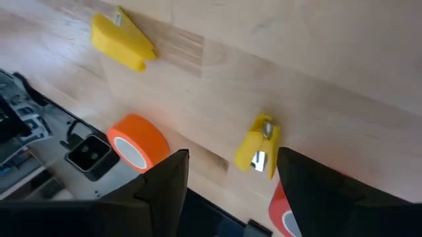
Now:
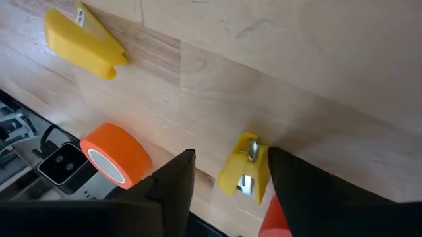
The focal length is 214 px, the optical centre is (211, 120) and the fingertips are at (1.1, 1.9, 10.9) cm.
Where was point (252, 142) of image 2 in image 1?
[266, 123]
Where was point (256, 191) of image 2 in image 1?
[268, 166]
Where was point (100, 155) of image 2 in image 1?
[126, 142]
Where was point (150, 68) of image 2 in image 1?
[175, 62]
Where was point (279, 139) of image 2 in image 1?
[289, 121]
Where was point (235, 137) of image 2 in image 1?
[249, 120]
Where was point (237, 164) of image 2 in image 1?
[253, 141]
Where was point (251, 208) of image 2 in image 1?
[262, 186]
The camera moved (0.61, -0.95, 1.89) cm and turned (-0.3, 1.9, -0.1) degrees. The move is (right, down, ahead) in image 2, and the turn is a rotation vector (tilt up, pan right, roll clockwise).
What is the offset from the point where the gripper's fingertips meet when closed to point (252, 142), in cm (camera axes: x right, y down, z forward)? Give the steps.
Match in image 1: (266, 123)
Lens distortion: small
With the camera's turn undone = (266, 123) rotated by (0.3, -1.9, 0.1) degrees = (258, 122)
Disparity in y = 122 - 142 = -20 px
Pixels from centre = 122 - 120 = 2 px
Depth = (focal length * move down - pixels from centre * move ahead) / disparity = (214 * (-0.95) - 2 * 1.89) / (-20) = (-203.3 - 3.78) / (-20) = -207.08 / (-20) = 10.4 cm
Right of the camera = (x - centre x) * depth / focal length = (252 - 211) * 10.4 / 214 = 2.0 cm
Down from the camera = (y - centre y) * depth / focal length = (142 - 120) * 10.4 / 214 = 1.1 cm
From the fingertips = (right, down, depth) - fingertips = (2.0, 1.1, 10.4) - (1.1, 1.9, 10.9) = (0.9, -0.8, -0.5) cm
Would closing now pinch that exact spot? yes
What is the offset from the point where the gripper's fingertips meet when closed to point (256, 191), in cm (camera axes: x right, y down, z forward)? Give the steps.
Match in image 1: (268, 166)
Lens distortion: small
With the camera's turn undone = (268, 166) rotated by (0.3, -1.9, 0.1) degrees = (260, 165)
Disparity in y = 165 - 191 = -26 px
Pixels from centre = 165 - 120 = 45 px
Depth = (focal length * move down - pixels from centre * move ahead) / disparity = (214 * (-0.95) - 45 * 1.89) / (-26) = (-203.3 - 85.05) / (-26) = -288.35 / (-26) = 11.1 cm
Right of the camera = (x - centre x) * depth / focal length = (256 - 211) * 11.1 / 214 = 2.3 cm
Down from the camera = (y - centre y) * depth / focal length = (191 - 120) * 11.1 / 214 = 3.7 cm
From the fingertips = (right, down, depth) - fingertips = (2.3, 3.7, 11.1) - (1.1, 1.9, 10.9) = (1.2, 1.8, 0.2) cm
Would closing now pinch that exact spot? no
